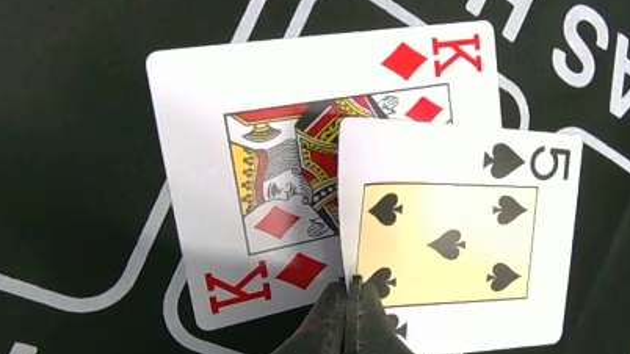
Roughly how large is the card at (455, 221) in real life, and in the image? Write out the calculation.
Physical size ~ 6.0 cm
Opposite edges: (446, 353), (462, 128)
Apparent size = sqrt((462 - 446)**2 + (353 - 128)**2) = 226 px
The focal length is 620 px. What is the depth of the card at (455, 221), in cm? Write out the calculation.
Depth = focal length * physical size / apparent size = 620 * 6.0 / 226 = 16.5 cm
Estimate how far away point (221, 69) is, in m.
0.14
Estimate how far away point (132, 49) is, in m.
0.13
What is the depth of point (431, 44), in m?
0.15
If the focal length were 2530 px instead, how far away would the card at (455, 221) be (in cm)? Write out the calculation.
Depth = focal length * physical size / apparent size = 2530 * 6.0 / 226 = 67.2 cm
